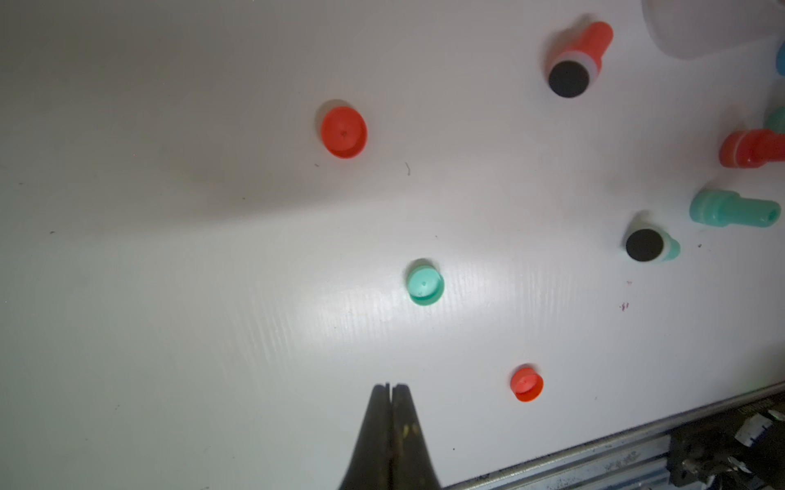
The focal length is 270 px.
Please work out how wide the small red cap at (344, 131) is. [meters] Roughly 0.027 m
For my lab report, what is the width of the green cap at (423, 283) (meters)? Roughly 0.026 m
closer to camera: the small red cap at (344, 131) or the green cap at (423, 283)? The small red cap
